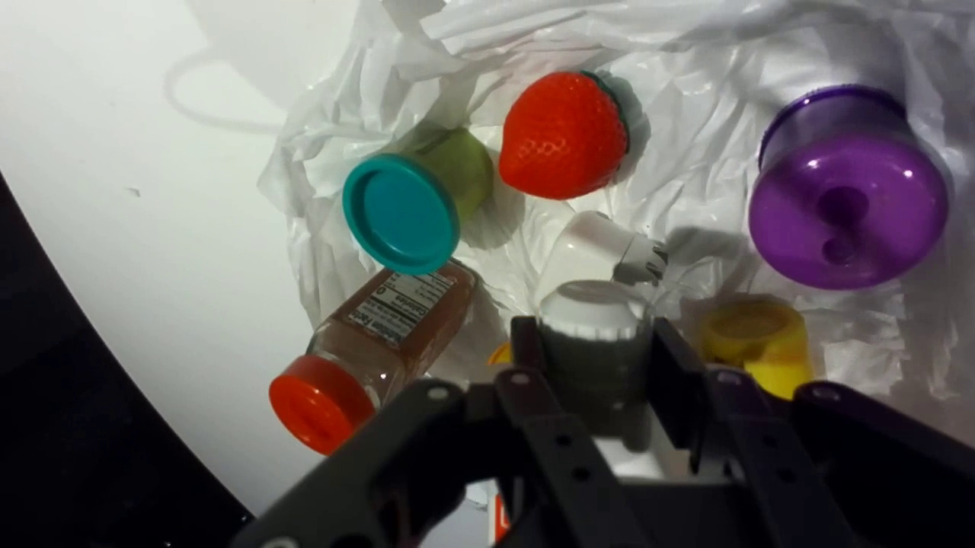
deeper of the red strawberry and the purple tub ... the red strawberry
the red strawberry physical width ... 0.045 m
